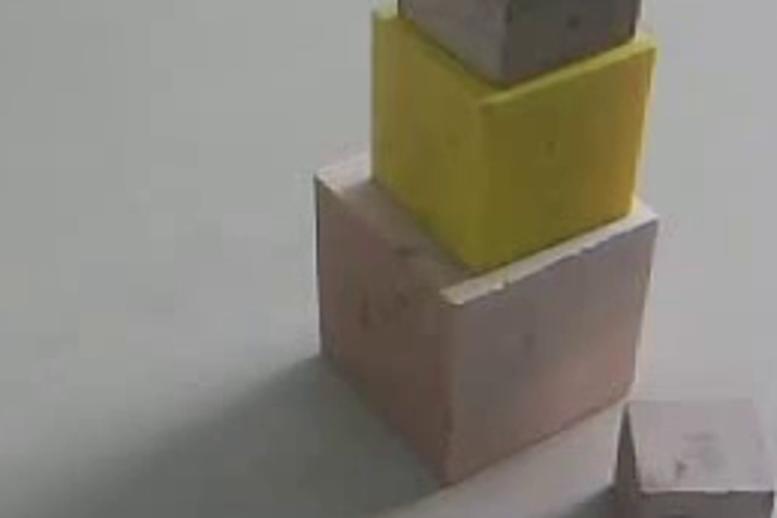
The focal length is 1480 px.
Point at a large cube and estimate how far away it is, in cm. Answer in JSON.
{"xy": [480, 365], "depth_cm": 45.7}
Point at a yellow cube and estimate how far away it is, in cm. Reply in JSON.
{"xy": [513, 170], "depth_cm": 42.1}
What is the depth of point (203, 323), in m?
0.545
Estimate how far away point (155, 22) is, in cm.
69.7
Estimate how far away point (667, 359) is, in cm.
53.5
